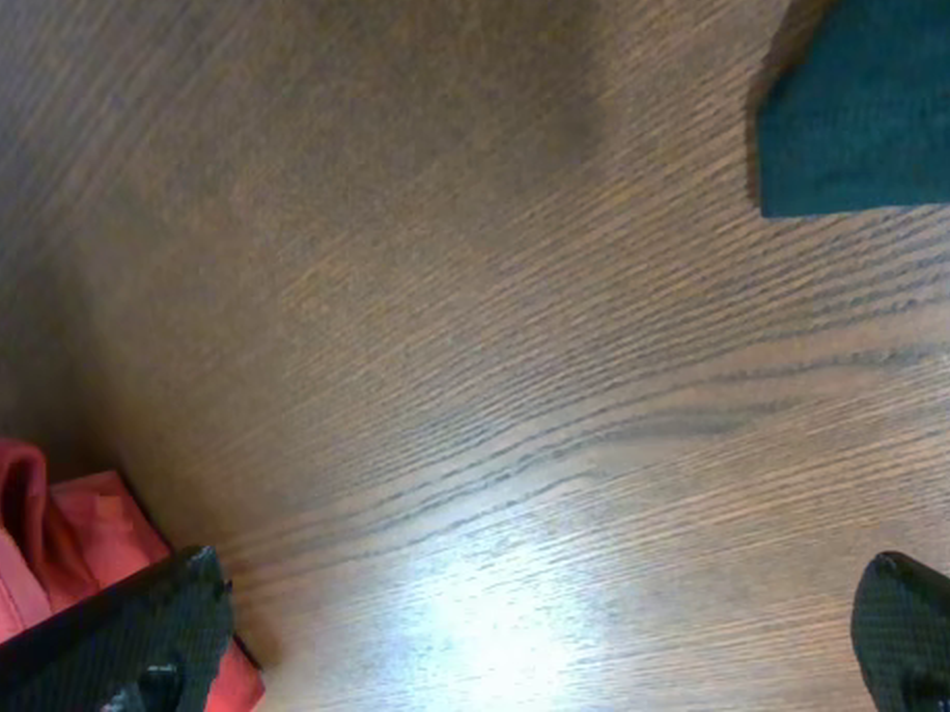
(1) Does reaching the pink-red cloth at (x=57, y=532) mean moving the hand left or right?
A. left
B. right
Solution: A. left
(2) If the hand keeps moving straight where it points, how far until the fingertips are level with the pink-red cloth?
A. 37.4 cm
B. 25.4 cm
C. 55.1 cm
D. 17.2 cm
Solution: D. 17.2 cm
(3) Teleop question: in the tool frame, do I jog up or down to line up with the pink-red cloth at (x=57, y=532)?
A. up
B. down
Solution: B. down
